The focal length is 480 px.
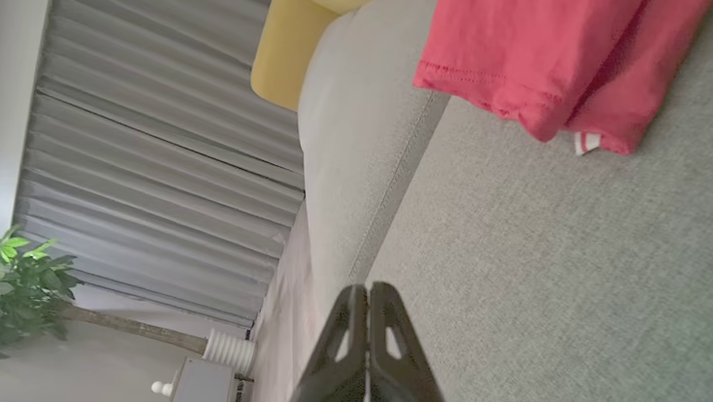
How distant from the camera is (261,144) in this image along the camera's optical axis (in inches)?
147.83

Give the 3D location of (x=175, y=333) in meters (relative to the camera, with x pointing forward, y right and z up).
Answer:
(3.416, -1.324, -0.966)

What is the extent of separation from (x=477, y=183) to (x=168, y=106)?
3687 mm

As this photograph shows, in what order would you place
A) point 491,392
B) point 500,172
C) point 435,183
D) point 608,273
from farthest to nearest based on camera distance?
point 435,183 → point 500,172 → point 491,392 → point 608,273

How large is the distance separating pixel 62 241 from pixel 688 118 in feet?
14.505

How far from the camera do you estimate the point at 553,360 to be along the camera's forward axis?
0.566ft

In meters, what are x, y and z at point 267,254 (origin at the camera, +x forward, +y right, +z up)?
(4.020, -0.751, -0.457)

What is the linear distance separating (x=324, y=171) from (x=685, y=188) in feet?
2.805

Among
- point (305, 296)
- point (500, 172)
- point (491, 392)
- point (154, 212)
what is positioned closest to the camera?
point (491, 392)

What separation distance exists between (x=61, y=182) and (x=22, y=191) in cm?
31.3

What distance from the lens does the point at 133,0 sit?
339.3 centimetres

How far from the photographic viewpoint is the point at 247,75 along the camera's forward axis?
3.602 m

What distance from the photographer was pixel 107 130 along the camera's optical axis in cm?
361.6

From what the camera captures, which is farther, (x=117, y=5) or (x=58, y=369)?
(x=117, y=5)

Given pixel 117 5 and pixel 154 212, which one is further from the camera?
pixel 154 212

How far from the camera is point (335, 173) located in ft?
2.854

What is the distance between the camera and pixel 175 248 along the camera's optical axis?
3933 mm

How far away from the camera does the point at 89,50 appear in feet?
11.312

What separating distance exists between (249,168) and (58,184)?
4.758 feet

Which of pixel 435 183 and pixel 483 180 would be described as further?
pixel 435 183

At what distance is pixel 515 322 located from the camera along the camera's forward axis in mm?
200

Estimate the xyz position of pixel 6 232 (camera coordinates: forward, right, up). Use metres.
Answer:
(3.696, -2.715, -0.243)

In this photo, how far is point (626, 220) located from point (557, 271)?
33 mm
